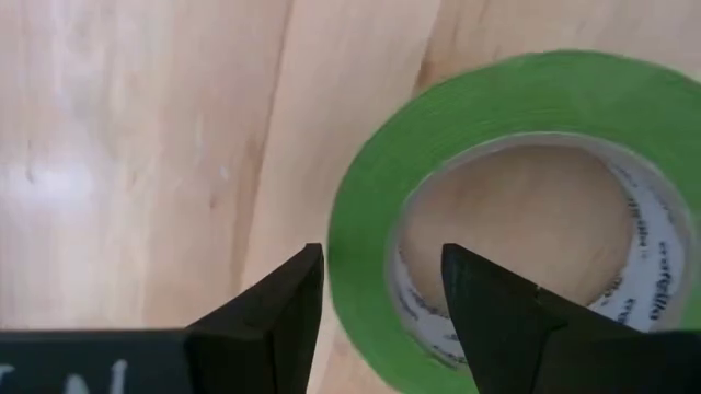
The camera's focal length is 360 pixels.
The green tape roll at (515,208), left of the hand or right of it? Right, I think.
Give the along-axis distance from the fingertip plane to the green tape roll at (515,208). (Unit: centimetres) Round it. Around 2 cm forward.
